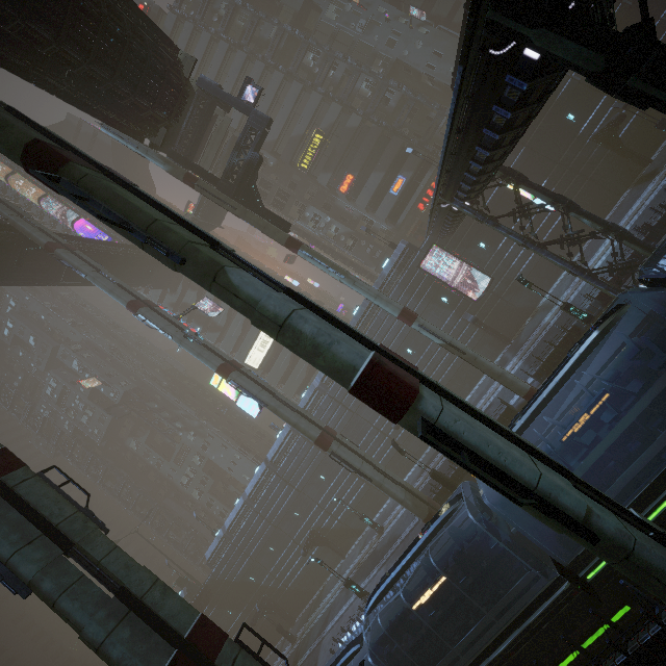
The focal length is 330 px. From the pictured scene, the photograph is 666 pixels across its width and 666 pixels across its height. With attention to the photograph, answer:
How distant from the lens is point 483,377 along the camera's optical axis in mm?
32531

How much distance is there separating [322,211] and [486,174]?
35526mm

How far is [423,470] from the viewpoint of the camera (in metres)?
32.2

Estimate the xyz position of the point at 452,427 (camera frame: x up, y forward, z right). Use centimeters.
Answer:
(-172, 607, 217)

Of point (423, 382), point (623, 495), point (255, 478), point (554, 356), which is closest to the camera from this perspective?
point (423, 382)

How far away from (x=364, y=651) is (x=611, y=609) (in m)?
10.1

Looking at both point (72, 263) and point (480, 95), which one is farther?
point (72, 263)

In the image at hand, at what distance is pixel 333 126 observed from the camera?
4250cm

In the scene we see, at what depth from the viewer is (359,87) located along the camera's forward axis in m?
43.8

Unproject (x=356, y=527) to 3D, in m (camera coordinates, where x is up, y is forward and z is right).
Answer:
(-22.22, 38.12, 2.68)

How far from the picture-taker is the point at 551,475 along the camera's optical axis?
243 inches

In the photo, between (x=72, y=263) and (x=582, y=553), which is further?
(x=72, y=263)

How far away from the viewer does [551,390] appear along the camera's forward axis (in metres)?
10.3

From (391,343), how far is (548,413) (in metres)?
16.9

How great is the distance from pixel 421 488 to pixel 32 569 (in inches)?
1066

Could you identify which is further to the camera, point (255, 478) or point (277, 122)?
point (277, 122)

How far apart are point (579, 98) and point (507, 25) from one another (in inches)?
1220

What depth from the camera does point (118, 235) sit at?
51.6 metres

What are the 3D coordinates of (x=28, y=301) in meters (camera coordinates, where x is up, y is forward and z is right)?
(6.09, 63.94, -58.44)

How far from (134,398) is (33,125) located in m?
62.0

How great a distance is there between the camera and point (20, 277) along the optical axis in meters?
31.0

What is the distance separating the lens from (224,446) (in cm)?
5778

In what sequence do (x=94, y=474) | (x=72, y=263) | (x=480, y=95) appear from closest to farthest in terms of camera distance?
1. (x=480, y=95)
2. (x=72, y=263)
3. (x=94, y=474)
